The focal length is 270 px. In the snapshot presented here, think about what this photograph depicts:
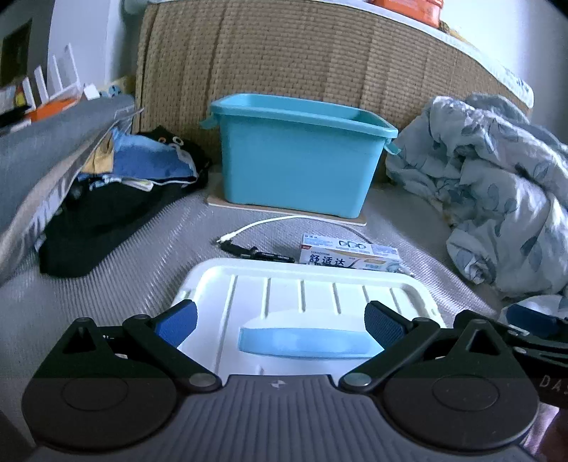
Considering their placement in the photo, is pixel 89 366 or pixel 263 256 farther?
pixel 263 256

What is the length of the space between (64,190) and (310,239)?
34.0 cm

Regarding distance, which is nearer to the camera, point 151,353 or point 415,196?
point 151,353

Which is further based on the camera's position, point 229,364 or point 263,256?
point 263,256

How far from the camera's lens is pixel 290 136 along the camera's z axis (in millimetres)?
327

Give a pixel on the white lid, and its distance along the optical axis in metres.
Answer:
(305, 301), 0.239 metres

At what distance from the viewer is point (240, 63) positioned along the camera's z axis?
474mm

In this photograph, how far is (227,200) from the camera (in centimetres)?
40.8

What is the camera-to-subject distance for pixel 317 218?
15.65 inches

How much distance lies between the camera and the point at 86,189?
301 mm

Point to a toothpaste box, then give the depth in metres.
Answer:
[349, 254], 0.291 metres

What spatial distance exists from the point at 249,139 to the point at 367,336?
275 millimetres

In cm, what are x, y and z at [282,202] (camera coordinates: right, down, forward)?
(0.2, -5.3, 39.7)

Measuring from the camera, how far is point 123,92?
0.514m

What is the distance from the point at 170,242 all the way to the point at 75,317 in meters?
0.152

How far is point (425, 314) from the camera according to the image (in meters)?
0.232

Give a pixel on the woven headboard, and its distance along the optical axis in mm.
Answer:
(284, 57), 473 mm

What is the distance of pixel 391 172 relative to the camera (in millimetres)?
493

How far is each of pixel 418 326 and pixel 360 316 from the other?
14.6 cm

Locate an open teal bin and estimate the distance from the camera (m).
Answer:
(302, 160), 0.350 m

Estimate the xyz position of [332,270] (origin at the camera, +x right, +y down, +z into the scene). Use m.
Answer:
(0.053, 0.034, 0.270)
